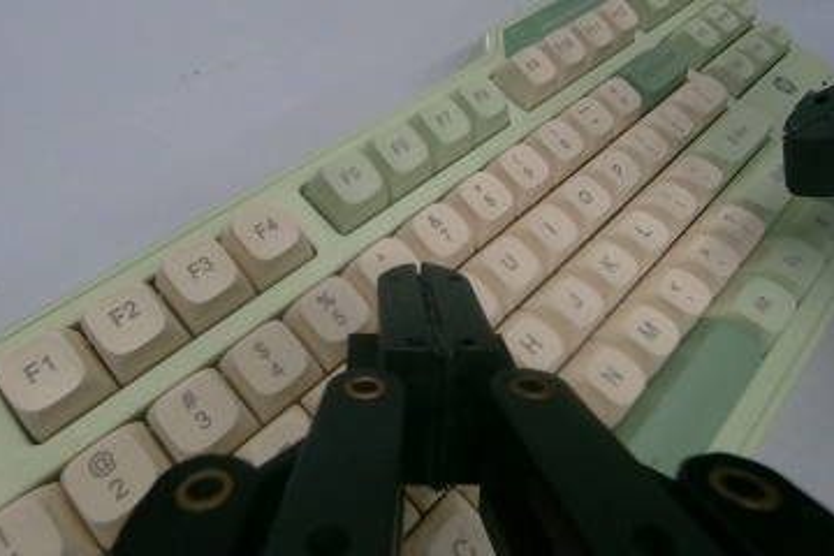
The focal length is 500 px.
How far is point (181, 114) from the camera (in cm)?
19.7
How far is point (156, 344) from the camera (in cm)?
11.2
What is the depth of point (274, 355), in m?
0.11
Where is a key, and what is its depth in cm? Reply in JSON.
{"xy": [135, 332], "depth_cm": 11.0}
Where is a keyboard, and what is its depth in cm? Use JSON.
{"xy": [573, 177], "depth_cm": 15.8}
